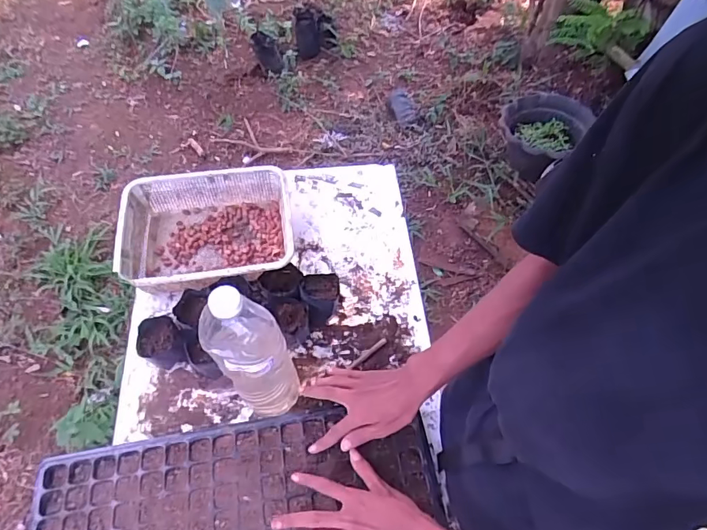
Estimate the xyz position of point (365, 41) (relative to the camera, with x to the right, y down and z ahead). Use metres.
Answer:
(0.062, -1.153, 2.345)

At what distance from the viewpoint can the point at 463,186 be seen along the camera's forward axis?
66.86 inches

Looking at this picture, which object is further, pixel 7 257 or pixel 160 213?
pixel 7 257

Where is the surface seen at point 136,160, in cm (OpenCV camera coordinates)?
(-95.9, -45.9, 200.7)

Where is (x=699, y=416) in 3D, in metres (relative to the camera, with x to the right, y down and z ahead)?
(0.179, 0.078, 0.234)

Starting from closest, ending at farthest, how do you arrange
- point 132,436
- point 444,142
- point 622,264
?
1. point 622,264
2. point 132,436
3. point 444,142

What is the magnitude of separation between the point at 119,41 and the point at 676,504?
9.324 ft

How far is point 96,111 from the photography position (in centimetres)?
216.2

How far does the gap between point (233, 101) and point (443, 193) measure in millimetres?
1074

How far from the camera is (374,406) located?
60.7 centimetres

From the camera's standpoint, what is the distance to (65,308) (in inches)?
61.74

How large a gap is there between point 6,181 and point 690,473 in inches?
90.83

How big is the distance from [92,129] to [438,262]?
5.555 feet

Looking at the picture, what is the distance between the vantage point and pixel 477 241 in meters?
1.579

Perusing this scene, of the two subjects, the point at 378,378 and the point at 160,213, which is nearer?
the point at 378,378

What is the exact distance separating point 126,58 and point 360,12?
1.272 m

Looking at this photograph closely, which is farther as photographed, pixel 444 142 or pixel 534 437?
pixel 444 142

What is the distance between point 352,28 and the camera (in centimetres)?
243.5

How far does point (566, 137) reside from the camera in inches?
60.92

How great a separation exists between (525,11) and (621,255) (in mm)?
2316

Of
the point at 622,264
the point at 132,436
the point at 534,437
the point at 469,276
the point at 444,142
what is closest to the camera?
the point at 622,264

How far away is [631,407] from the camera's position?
10.74 inches

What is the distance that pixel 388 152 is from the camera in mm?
1869
